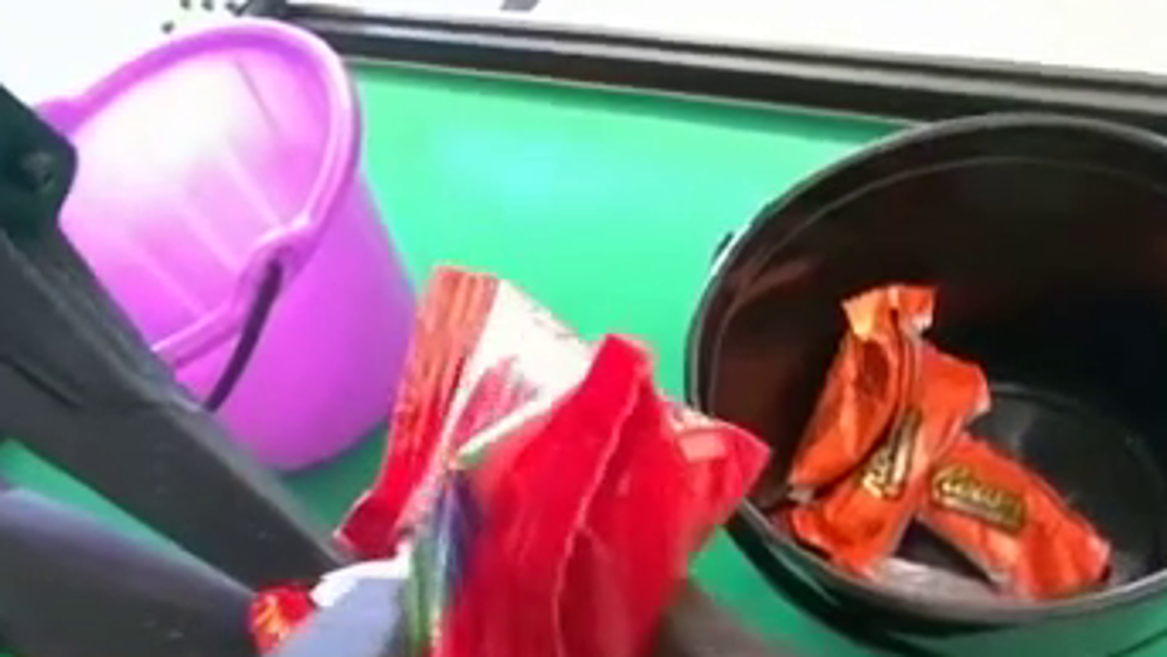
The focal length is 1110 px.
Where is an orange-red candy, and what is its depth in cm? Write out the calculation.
Location: (998, 512)
Opposite edges: (981, 568), (1048, 486)
Apparent span = sqrt((1048 - 981)^2 + (568 - 486)^2) = 106 px
Physical span: about 3.2 cm
Distance = focal length * physical span / apparent span = 1110 * 3.2 / 106 = 33.5 cm
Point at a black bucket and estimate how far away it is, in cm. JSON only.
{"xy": [1134, 284], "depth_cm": 31.3}
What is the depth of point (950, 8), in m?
1.52
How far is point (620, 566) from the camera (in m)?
0.10
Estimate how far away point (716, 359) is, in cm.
31.8
